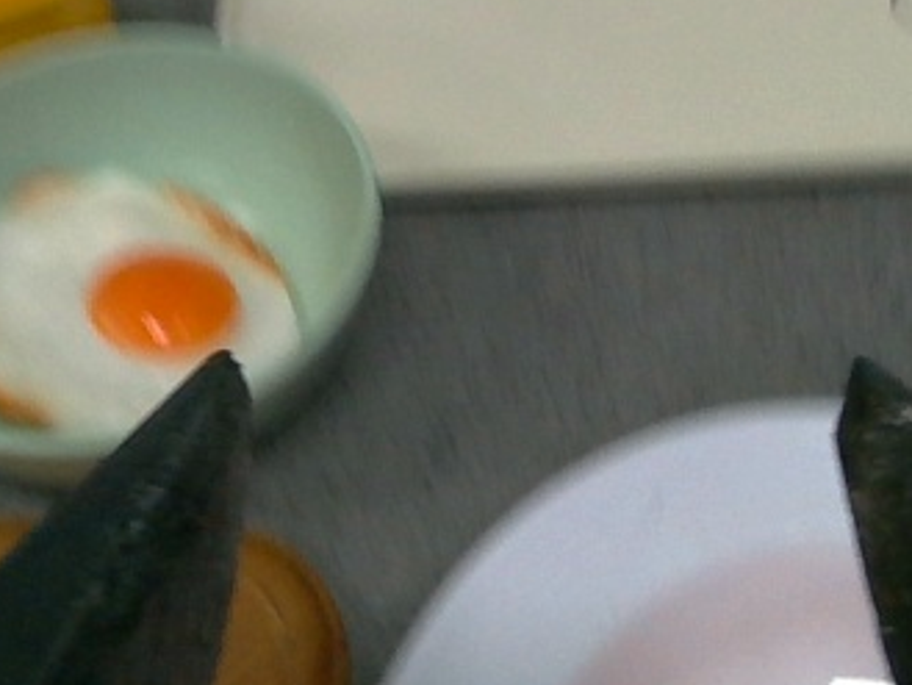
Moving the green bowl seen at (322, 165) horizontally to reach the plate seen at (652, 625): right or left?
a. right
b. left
a. right
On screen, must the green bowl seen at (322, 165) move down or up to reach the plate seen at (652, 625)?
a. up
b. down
b. down
